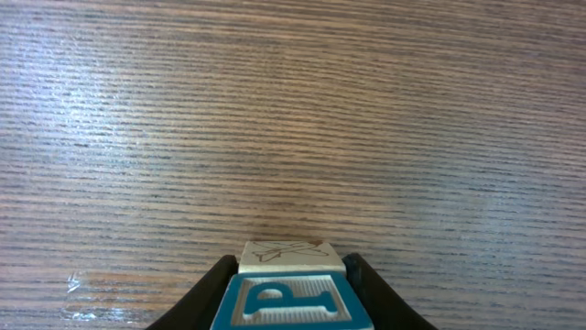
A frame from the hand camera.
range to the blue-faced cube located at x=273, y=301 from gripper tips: 3.0 cm.
